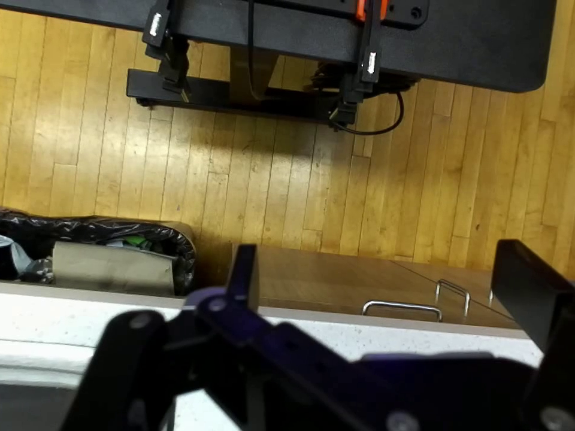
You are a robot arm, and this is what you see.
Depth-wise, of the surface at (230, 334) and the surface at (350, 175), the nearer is the surface at (230, 334).
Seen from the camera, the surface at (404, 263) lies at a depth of 1.20 m.
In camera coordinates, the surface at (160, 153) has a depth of 1.22 m.
